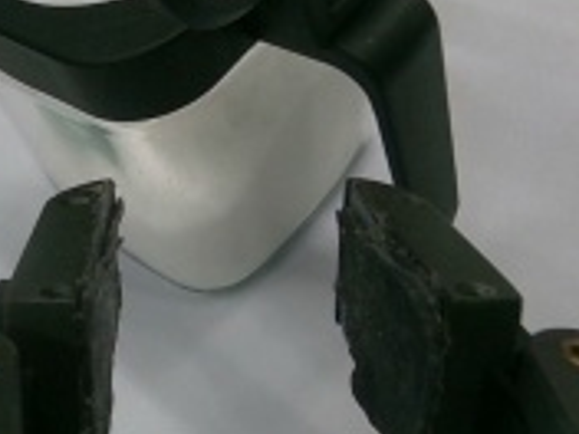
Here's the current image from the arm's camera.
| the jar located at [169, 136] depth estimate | 13.0 centimetres |
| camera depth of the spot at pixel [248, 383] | 16.2 centimetres |
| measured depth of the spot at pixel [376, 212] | 9.4 centimetres |
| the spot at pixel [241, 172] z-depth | 15.0 centimetres |
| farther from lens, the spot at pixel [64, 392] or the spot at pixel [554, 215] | the spot at pixel [554, 215] |
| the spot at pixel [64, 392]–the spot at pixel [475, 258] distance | 4.7 centimetres |
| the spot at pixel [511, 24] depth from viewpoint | 21.7 centimetres |
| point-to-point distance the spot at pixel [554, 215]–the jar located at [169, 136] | 9.7 centimetres |
